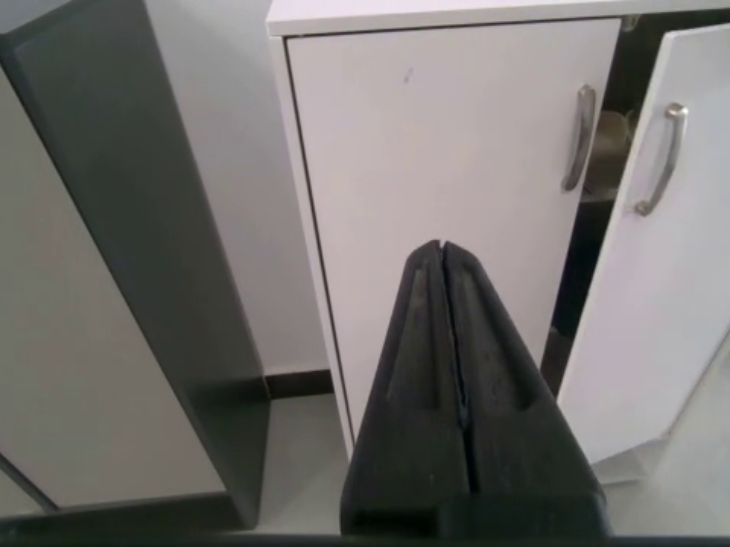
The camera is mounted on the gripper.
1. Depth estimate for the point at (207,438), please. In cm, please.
49.9
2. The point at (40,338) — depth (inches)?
15.6
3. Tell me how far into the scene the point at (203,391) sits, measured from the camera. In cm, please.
49.7
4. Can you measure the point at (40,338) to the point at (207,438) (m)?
0.179
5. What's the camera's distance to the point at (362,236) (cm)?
35.3
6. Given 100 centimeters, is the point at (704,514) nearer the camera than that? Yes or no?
yes
